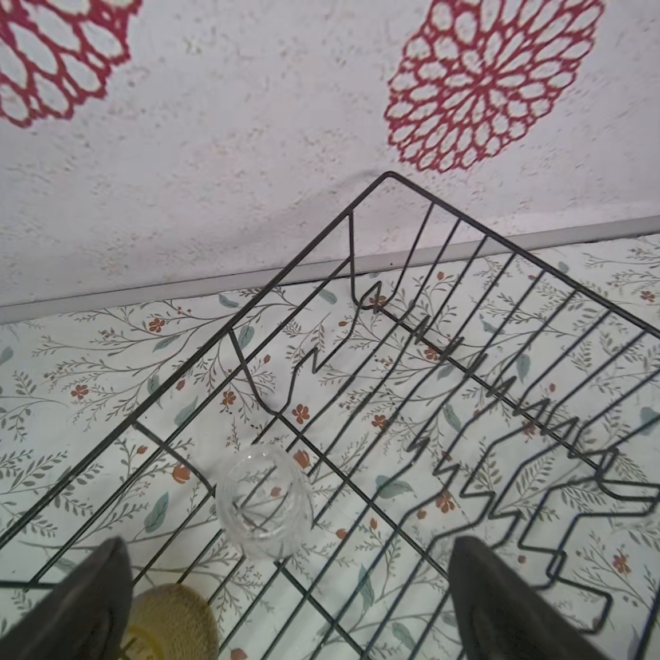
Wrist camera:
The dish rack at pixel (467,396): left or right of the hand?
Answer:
right
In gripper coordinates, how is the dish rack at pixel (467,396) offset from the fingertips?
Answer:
right: 6.0 inches, down: 4.6 inches, forward: 9.1 inches
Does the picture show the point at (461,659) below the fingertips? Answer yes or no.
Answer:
yes
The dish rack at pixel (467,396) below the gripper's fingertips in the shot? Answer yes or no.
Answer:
no
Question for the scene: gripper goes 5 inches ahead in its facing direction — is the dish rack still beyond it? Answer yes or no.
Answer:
yes
